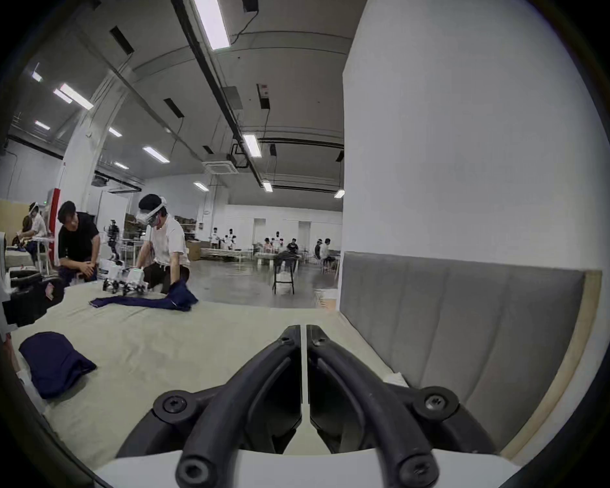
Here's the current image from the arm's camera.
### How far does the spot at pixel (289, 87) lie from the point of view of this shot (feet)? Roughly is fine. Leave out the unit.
14

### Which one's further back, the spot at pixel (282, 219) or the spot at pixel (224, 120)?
spot at pixel (282, 219)

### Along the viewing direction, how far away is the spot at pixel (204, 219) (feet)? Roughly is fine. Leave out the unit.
28

